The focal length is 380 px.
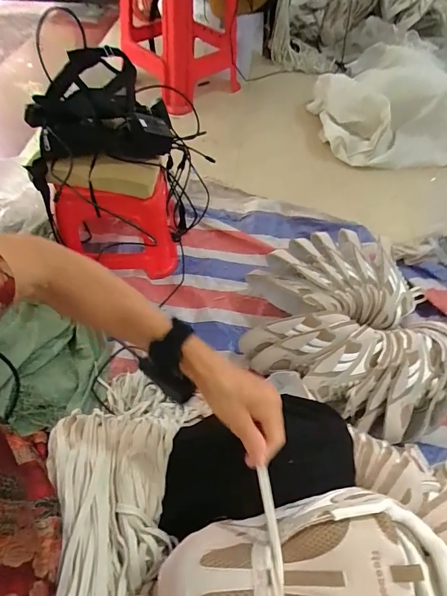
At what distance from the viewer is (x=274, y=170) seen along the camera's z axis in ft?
4.848

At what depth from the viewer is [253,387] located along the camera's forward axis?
14.12 inches

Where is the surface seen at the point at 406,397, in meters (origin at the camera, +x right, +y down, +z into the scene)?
(0.355, 0.193, 0.729)

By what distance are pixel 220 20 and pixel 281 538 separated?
1839 mm

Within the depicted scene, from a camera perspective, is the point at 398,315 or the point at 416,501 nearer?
the point at 416,501

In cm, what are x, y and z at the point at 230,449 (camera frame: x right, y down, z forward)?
(1.1, 24.2, 60.0)

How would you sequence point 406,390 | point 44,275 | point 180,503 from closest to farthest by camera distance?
point 44,275, point 180,503, point 406,390

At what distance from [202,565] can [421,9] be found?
2.137 meters

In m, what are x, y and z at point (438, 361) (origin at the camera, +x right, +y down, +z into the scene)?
(0.442, 0.131, 0.774)

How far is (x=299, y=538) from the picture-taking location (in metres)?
0.327

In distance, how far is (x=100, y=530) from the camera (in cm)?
37.1

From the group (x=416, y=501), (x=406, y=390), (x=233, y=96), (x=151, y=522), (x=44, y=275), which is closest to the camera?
(x=44, y=275)

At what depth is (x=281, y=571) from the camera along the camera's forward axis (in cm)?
31.9

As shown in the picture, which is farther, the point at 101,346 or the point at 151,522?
the point at 101,346

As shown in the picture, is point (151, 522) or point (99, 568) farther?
point (151, 522)

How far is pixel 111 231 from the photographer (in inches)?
35.68

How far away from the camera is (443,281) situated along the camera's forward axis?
102.6 cm

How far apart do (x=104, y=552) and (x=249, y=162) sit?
1365 millimetres

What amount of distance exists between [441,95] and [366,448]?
1350mm

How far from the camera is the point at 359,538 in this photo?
12.36 inches

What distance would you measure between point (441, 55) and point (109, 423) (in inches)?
74.95

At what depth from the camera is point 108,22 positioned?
72.03 inches

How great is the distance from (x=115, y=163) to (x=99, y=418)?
561mm
